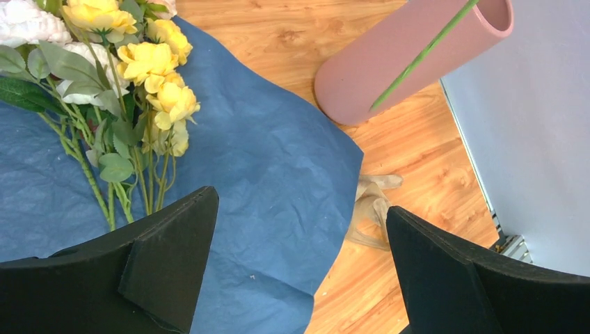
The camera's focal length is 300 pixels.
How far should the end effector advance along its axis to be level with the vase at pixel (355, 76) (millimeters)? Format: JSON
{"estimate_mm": 303}
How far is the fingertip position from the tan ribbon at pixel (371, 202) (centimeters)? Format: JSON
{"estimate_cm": 40.3}
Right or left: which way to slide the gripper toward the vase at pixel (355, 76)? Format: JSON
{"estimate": "right"}
